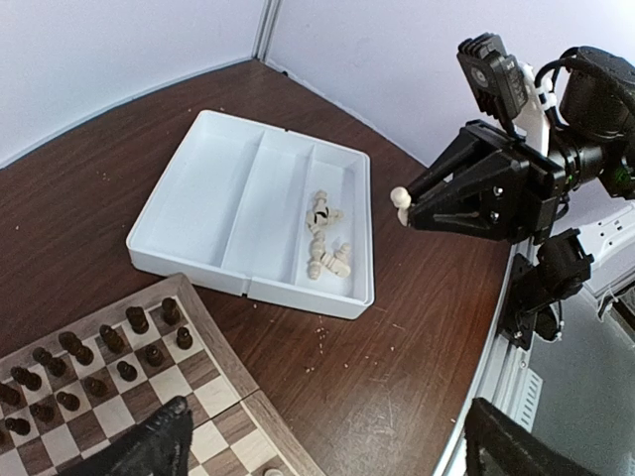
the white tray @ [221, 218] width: 27.4 centimeters
